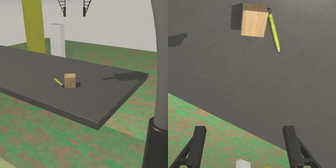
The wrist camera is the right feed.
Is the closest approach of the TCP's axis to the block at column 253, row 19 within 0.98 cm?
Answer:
No
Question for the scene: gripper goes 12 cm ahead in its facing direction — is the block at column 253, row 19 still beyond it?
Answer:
Yes
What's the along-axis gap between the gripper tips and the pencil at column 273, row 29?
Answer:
0.278 m
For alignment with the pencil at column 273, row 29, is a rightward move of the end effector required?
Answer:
Yes
